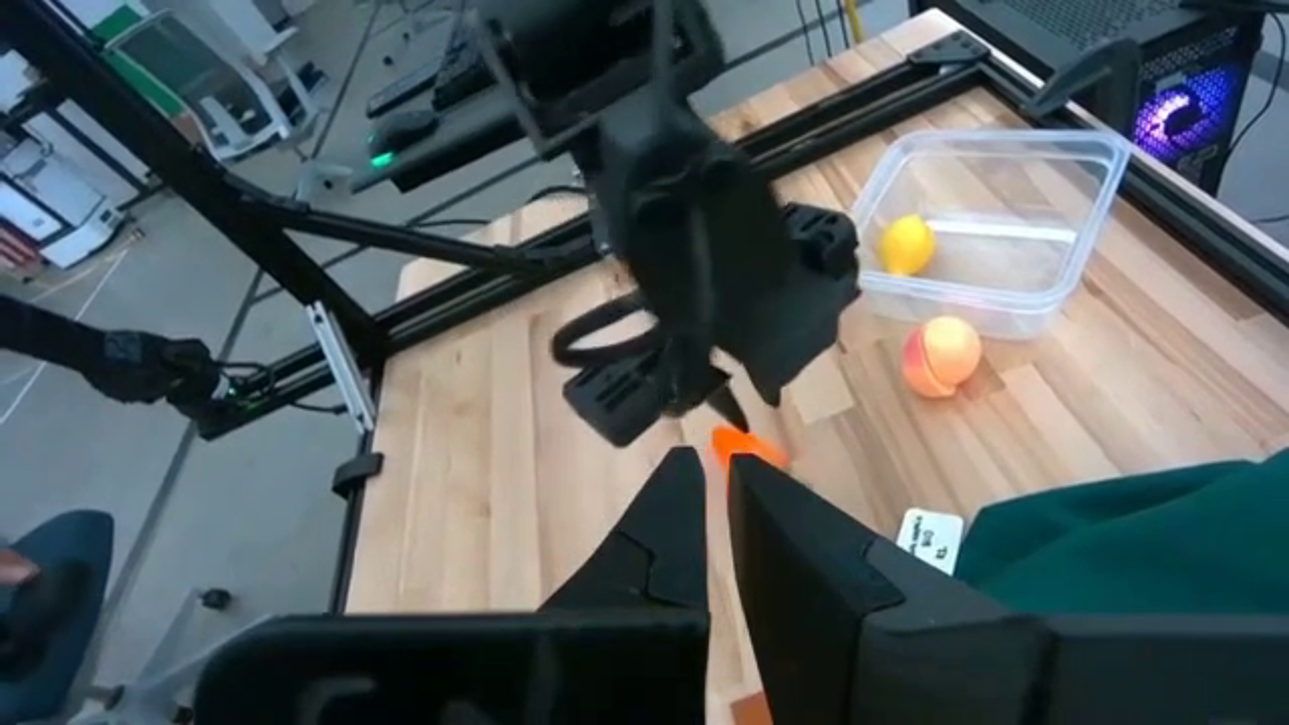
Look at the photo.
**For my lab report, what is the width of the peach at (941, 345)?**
Around 5.7 centimeters.

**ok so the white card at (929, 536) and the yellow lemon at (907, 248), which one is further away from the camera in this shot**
The yellow lemon.

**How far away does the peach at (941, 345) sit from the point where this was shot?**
Around 44.5 centimeters.

